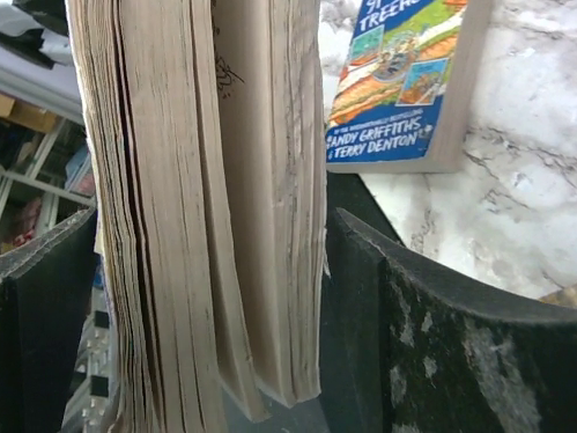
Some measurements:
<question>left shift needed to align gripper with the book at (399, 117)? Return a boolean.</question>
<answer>false</answer>
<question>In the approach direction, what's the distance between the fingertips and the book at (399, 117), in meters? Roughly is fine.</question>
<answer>0.17 m</answer>
